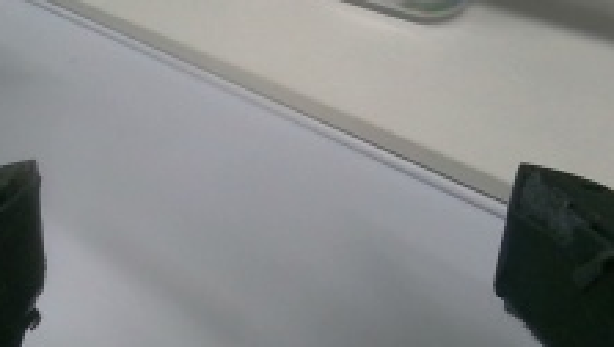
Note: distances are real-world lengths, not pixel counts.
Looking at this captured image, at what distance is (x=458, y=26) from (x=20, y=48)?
7.54 inches

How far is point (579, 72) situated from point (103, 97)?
0.578ft

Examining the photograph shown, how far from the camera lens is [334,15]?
0.807 ft

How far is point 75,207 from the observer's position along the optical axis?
20.2 cm

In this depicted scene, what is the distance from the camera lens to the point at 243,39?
0.239m

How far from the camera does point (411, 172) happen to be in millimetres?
207

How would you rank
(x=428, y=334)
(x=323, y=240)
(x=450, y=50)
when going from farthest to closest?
1. (x=450, y=50)
2. (x=323, y=240)
3. (x=428, y=334)

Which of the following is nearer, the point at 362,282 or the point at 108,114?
the point at 362,282

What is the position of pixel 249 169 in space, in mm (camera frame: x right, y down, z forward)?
(-21, -1, 212)

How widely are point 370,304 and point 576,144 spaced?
0.268 feet

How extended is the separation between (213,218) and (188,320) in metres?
0.037

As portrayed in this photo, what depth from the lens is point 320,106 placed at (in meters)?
0.215

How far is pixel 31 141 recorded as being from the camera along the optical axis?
22.3 centimetres

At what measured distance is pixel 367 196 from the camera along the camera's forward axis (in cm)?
20.4

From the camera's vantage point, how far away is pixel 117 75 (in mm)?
247

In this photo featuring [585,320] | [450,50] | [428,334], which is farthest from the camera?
[450,50]

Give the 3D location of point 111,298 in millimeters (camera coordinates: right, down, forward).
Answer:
(-61, 39, 179)

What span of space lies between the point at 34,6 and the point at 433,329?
0.241m

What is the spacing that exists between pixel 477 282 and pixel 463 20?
0.350 ft

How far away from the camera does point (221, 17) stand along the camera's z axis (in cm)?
24.8

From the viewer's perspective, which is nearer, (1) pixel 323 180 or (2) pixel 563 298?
(2) pixel 563 298

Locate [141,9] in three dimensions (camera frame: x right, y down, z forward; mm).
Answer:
(-73, -72, 255)

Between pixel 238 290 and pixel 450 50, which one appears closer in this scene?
pixel 238 290
